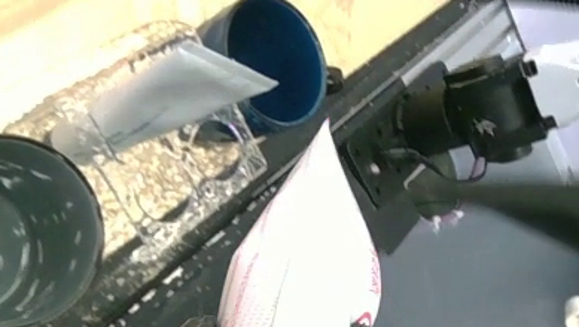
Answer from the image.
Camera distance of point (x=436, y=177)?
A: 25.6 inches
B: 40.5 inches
A
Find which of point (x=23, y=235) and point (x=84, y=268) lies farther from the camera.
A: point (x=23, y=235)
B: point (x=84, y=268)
A
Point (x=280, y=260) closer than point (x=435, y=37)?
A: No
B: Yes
B
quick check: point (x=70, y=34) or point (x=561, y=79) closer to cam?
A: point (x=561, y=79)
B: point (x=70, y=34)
B
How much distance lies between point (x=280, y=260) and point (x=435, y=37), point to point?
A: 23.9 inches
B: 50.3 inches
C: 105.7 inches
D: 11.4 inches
A
